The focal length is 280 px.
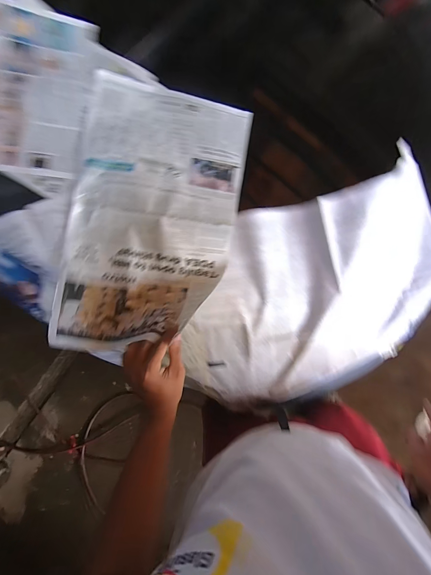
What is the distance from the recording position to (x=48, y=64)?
0.539 metres

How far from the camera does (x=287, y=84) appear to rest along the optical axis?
1.878 meters

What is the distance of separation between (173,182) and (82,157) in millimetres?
182

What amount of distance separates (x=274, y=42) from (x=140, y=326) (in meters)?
2.098

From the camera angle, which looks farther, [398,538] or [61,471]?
[61,471]

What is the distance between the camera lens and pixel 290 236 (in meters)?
0.593

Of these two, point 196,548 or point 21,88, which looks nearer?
point 196,548

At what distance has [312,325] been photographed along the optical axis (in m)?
0.606

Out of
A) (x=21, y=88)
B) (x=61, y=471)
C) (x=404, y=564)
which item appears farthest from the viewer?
(x=61, y=471)

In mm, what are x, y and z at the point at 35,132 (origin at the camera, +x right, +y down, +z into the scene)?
(-339, -291, 524)

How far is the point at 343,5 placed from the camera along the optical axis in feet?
4.713

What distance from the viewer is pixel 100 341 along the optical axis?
533mm

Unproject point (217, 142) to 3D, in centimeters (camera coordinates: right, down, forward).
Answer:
(0.4, -29.5, 57.0)

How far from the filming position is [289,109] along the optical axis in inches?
76.85

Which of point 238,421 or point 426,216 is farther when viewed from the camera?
point 238,421

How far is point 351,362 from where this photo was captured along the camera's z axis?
0.694 meters

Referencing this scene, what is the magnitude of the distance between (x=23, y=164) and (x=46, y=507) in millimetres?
1555

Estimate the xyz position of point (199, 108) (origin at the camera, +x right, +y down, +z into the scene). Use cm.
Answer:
(-3.2, -36.5, 57.0)

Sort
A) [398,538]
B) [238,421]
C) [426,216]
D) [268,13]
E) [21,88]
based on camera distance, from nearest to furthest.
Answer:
[398,538] < [21,88] < [426,216] < [238,421] < [268,13]

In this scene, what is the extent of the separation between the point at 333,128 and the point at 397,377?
5.100ft

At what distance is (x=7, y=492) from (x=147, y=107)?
169.5 cm

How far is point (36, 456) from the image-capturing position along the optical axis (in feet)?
4.352

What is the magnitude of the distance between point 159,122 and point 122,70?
13.9cm
